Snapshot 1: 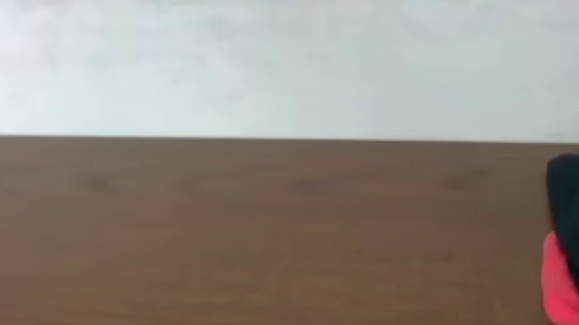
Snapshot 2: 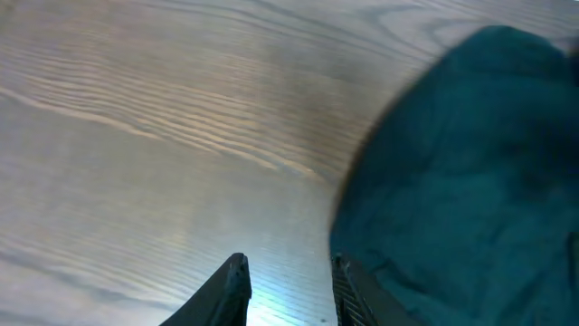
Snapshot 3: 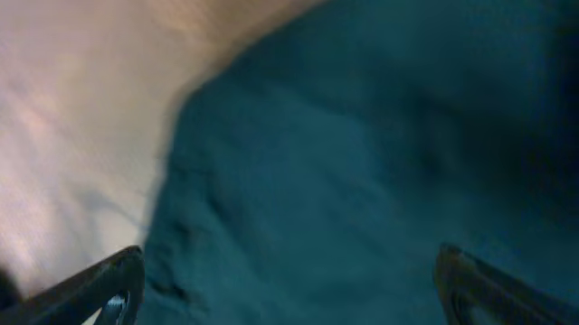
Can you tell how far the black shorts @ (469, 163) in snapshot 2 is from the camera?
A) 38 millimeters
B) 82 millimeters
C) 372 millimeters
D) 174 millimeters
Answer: C
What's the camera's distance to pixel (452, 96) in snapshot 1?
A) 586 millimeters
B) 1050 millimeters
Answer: A
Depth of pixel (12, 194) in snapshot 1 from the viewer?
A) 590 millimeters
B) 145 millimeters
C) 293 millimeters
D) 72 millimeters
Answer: A
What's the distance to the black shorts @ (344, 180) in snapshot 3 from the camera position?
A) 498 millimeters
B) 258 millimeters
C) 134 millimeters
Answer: B
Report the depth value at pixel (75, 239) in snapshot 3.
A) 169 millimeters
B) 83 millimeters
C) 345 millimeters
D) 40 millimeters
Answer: C
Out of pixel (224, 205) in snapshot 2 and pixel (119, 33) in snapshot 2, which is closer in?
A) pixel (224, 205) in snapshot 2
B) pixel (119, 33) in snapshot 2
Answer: A
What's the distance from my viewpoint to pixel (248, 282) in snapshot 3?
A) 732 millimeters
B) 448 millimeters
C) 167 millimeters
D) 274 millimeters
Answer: D
